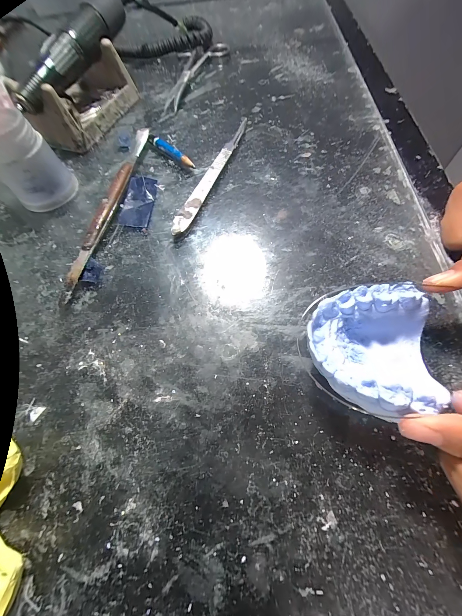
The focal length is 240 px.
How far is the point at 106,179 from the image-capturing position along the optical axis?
0.662 feet

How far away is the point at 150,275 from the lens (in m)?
0.16

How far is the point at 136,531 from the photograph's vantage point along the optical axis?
3.98 inches

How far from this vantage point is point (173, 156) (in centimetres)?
20.0

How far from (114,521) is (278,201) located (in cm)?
20.3

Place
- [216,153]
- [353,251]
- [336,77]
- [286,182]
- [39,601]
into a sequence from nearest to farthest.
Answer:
[39,601]
[353,251]
[286,182]
[216,153]
[336,77]

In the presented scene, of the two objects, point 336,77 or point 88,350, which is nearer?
point 88,350

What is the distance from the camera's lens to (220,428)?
116 mm

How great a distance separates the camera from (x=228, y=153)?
0.658 feet

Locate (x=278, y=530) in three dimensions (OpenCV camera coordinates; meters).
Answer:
(0.019, 0.090, 0.099)

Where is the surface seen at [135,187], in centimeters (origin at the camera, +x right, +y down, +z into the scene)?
(-7.4, -9.3, 18.8)

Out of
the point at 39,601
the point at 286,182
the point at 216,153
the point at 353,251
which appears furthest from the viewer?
the point at 216,153

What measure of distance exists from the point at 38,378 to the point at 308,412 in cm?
14.2

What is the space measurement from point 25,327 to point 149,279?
0.08m

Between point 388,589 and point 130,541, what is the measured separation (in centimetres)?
9.9

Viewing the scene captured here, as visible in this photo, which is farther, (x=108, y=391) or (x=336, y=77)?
(x=336, y=77)

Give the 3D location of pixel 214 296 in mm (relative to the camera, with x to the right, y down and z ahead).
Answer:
(-10, -7, 148)

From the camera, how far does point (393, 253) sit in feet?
0.51

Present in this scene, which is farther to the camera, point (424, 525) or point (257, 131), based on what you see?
point (257, 131)

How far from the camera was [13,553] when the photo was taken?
0.312 feet

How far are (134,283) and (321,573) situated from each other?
164 mm

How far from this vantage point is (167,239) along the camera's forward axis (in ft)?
0.56

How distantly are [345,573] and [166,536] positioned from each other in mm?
70
